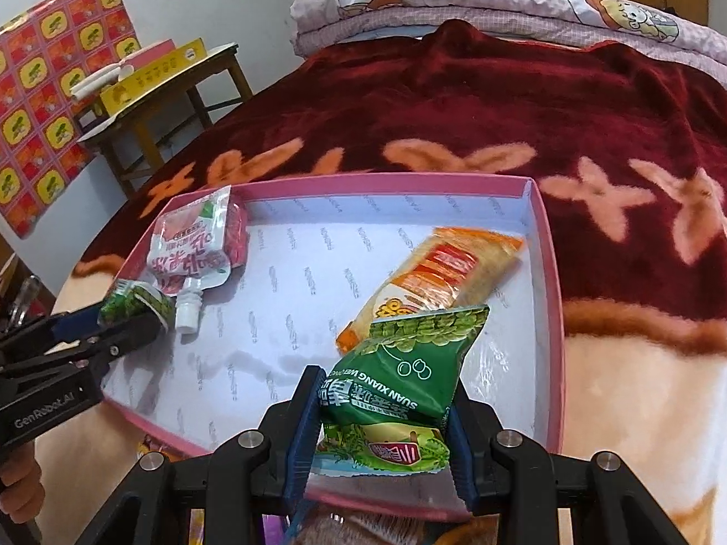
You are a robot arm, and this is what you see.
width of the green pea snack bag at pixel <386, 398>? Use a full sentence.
From the image, the width of the green pea snack bag at pixel <386, 398> is estimated at 37 mm.

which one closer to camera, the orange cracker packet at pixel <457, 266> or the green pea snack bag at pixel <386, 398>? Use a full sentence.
Of the two, the orange cracker packet at pixel <457, 266> and the green pea snack bag at pixel <386, 398>, the one nearest the camera is the green pea snack bag.

